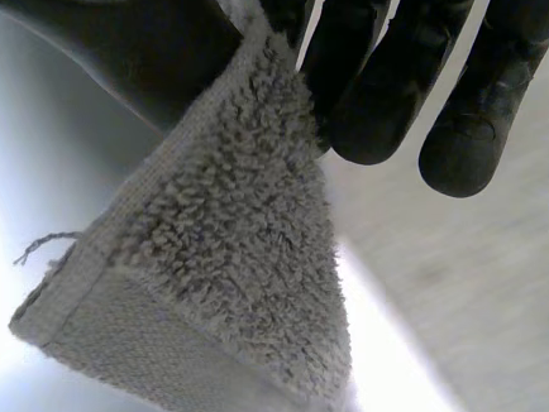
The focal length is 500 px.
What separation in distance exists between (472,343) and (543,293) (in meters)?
0.097

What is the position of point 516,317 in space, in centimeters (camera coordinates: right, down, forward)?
(26.4, 12.2, 53.1)

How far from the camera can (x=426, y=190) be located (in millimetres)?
585

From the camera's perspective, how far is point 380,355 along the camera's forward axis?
21.05 inches

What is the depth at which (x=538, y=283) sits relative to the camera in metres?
0.518

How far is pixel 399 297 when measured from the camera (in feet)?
1.986

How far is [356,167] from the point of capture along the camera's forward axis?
25.01 inches

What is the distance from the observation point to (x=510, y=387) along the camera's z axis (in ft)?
1.756

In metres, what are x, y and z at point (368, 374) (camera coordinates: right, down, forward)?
(0.094, 0.168, 0.495)

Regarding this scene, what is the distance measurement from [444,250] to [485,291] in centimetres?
6.3

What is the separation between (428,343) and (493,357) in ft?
0.245

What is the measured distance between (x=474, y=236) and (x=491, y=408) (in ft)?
0.633

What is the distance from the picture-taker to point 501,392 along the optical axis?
0.540 m

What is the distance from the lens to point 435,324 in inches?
22.87

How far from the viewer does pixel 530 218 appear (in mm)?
522

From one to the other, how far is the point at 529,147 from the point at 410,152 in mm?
133

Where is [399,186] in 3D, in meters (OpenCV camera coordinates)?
(0.153, -0.024, 0.604)

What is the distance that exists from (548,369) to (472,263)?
0.439 feet
